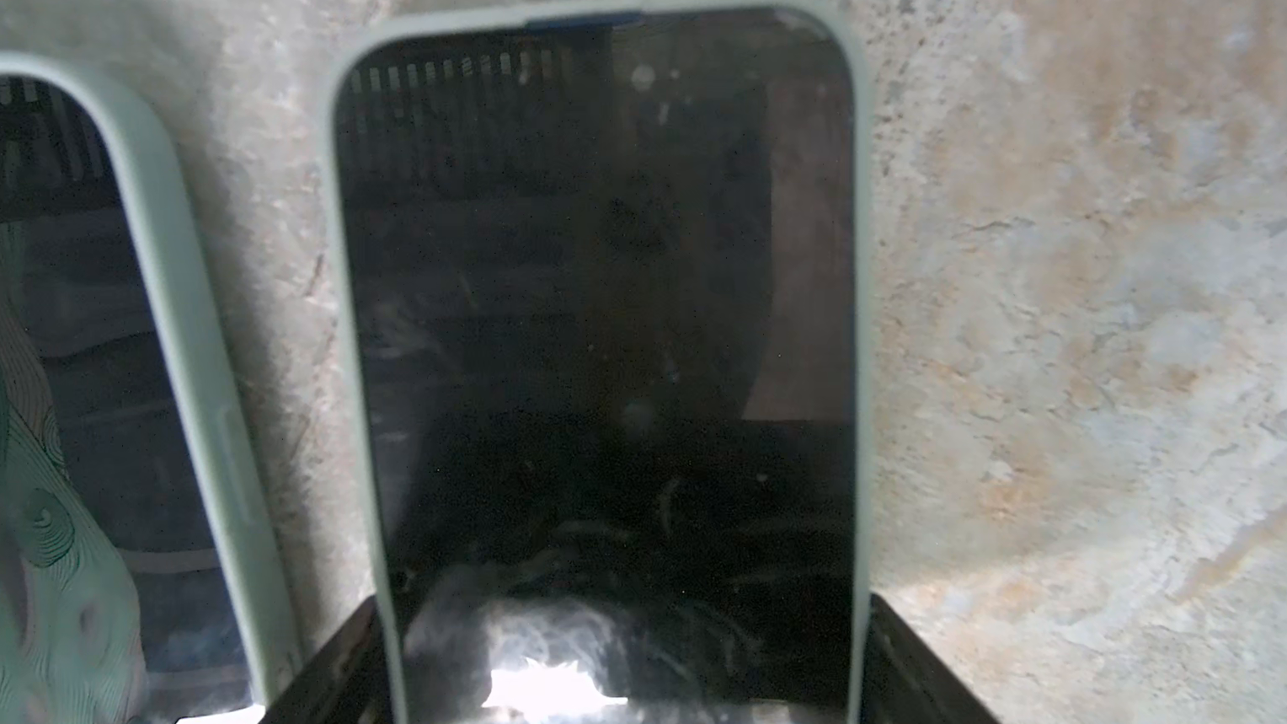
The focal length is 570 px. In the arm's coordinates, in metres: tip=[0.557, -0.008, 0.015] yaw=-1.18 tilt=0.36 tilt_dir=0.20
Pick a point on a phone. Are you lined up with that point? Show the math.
Phone: pixel (40, 608)
Spot straight below the gripper: (615, 629)
Error right in the picture ≈ -0.088 m
Error up in the picture ≈ 0.008 m
Picture right, in the arm's axes = (cos(yaw), sin(yaw)) = (cos(-1.18), sin(-1.18)) = (0.381, -0.925)
Picture up, in the arm's axes = (-sin(yaw), cos(yaw)) = (0.925, 0.381)
Move = error right × picture right + error up × picture up = -0.088 × (0.381, -0.925) + 0.008 × (0.925, 0.381) = (-0.026, 0.084) m
New position = tip + move = (0.557, -0.008) + (-0.026, 0.084) = (0.531, 0.076) m
Distance to move = √((-0.026)² + 0.084²) = 0.088 m
Lined up (within 0.02 m)? 0.088 ≥ 0.02, so no
